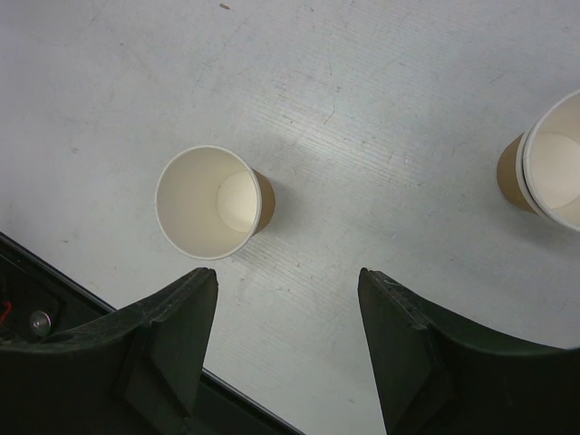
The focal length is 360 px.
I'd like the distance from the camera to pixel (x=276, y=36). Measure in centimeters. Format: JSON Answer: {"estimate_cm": 34.4}
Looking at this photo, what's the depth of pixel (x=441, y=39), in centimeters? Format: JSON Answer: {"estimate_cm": 30.9}
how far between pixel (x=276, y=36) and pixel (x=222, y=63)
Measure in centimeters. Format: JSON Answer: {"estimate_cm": 6.1}
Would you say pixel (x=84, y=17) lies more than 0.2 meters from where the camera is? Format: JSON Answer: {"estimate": true}
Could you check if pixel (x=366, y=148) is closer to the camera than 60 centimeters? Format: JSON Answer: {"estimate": true}
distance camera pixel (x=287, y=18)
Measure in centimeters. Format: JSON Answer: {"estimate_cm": 34.1}
